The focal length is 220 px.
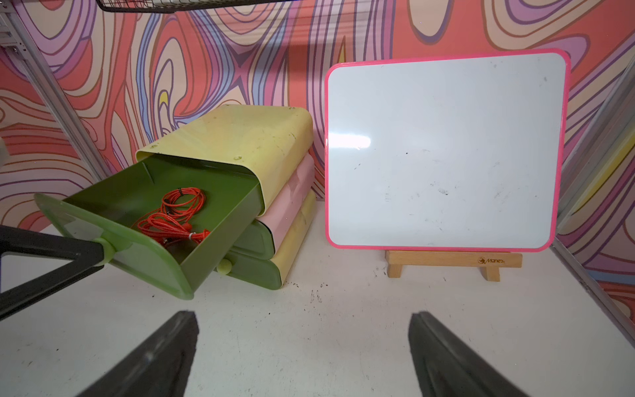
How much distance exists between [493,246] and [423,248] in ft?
0.35

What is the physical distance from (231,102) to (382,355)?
543mm

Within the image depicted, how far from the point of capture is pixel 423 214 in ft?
1.19

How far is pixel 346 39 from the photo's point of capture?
415mm

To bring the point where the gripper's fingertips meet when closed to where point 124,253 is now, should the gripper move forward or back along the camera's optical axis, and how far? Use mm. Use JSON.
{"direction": "forward", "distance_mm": 106}

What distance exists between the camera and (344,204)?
36.9cm

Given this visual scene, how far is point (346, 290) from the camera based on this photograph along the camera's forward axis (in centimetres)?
37.4

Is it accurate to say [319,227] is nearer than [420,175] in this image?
No

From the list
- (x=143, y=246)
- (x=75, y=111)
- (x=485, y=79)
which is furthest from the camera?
(x=75, y=111)

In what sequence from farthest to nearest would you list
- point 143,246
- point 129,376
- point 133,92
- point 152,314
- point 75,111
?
point 75,111 > point 133,92 > point 152,314 > point 143,246 > point 129,376

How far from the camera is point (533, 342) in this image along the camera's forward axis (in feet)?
0.98

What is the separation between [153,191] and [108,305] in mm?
217

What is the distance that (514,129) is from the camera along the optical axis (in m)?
0.34

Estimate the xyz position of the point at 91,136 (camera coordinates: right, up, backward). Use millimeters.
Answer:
(-633, 171, -655)

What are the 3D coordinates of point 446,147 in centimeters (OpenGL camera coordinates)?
(21.9, 7.4, -34.7)

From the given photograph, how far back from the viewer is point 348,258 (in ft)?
1.40

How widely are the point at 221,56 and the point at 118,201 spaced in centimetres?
34.5

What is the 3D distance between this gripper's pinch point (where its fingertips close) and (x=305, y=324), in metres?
0.27

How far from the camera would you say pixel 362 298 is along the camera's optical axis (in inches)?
14.30

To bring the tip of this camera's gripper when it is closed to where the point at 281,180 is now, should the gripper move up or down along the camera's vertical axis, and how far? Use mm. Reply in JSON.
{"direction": "up", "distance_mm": 74}

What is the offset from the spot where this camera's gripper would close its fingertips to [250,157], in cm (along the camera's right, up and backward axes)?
(-6.6, 9.5, -16.6)

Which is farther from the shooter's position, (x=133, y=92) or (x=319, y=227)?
(x=133, y=92)

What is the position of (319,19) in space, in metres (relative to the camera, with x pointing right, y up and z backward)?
(0.024, 0.306, -0.407)

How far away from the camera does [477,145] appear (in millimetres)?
342

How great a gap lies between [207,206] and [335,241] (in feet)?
0.68

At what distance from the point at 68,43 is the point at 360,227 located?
30.31 inches

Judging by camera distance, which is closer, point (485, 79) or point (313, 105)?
point (485, 79)
